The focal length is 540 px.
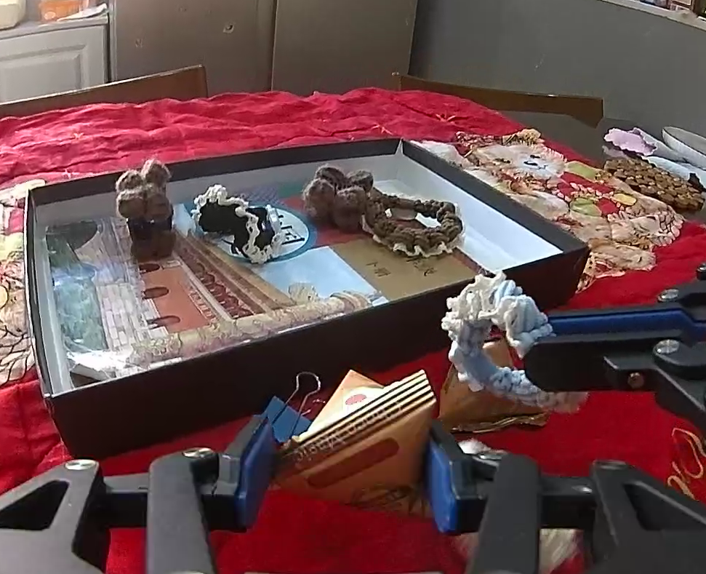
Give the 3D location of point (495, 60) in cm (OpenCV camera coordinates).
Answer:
(40.0, -63.7, 138.9)

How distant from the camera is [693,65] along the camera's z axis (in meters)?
0.867

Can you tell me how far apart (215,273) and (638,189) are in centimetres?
53.6

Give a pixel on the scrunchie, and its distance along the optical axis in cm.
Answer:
(493, 339), 19.1 cm

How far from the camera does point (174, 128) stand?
536mm

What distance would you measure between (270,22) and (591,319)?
1452 millimetres

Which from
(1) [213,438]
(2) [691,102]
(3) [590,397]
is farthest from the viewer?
(2) [691,102]

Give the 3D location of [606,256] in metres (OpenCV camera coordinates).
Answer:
(0.209, -0.026, 0.411)

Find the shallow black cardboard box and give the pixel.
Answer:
(235, 375)

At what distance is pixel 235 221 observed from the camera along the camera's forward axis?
311 mm

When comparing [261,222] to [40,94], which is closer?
[261,222]

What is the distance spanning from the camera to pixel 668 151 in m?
0.751

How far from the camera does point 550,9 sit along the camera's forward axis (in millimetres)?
1178

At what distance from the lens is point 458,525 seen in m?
0.101

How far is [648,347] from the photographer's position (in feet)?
0.484

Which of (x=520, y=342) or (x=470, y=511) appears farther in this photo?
(x=520, y=342)

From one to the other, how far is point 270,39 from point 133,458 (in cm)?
143.3

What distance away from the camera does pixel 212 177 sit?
394 millimetres

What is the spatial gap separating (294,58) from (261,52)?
3.94 inches
